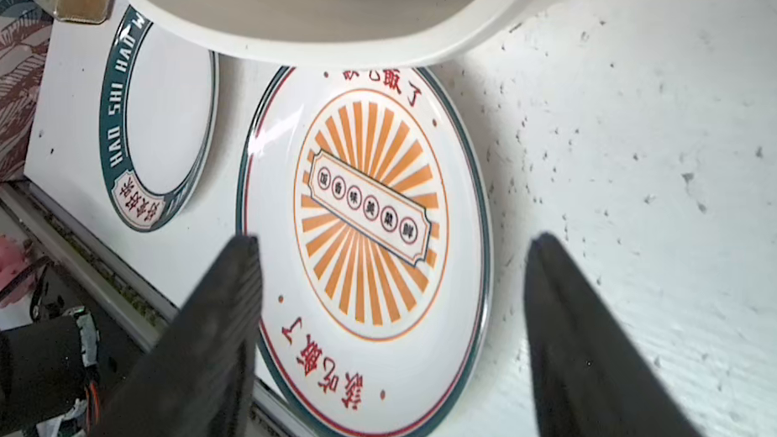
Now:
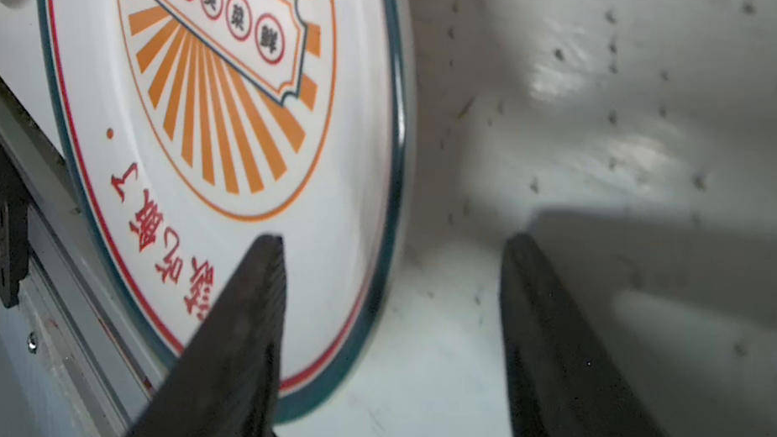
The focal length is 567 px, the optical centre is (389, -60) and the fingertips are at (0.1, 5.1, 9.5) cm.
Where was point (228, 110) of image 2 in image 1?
[377, 273]
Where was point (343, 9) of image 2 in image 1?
[458, 217]
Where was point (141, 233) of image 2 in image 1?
[306, 363]
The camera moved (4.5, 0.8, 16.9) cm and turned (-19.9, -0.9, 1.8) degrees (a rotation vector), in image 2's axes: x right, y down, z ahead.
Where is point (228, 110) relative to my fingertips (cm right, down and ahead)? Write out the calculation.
In image 1: (377, 273)
Lens distortion: small
With the camera's turn undone = (377, 273) rotated by (19.9, 0.9, -1.8) degrees = (393, 45)
Shift in x = 393 - 228 = 165 px
Pixels from centre = 393 - 389 = 4 px
Depth = (focal length * move right - pixels from centre * move ahead) / shift = (567 * 4.5 - 4 * 16.9) / 165 = (2551.5 - 67.6) / 165 = 2483.9 / 165 = 15.1 cm
Right of the camera ~ -4.3 cm
Down from the camera ~ 4.2 cm
Offset = (right, down, depth) - fingertips = (-4.3, 4.2, 15.1) - (0.1, 5.1, 9.5) = (-4.4, -0.9, 5.6) cm
Between the fingers? no
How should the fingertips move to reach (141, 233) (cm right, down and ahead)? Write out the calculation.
In image 1: (306, 363)
Lens distortion: small
With the camera's turn undone = (306, 363) rotated by (19.9, 0.9, -1.8) degrees = (336, 113)
Shift in x = 336 - 141 = 195 px
Pixels from centre = 336 - 389 = -53 px
Depth = (focal length * move right - pixels from centre * move ahead) / shift = (567 * 4.5 - (-53) * 16.9) / 195 = (2551.5 - (-895.7)) / 195 = 3447.2 / 195 = 17.7 cm
Right of the camera ~ -7.8 cm
Down from the camera ~ 8.5 cm
Offset = (right, down, depth) - fingertips = (-7.8, 8.5, 17.7) - (0.1, 5.1, 9.5) = (-7.9, 3.4, 8.2) cm
Between the fingers? no
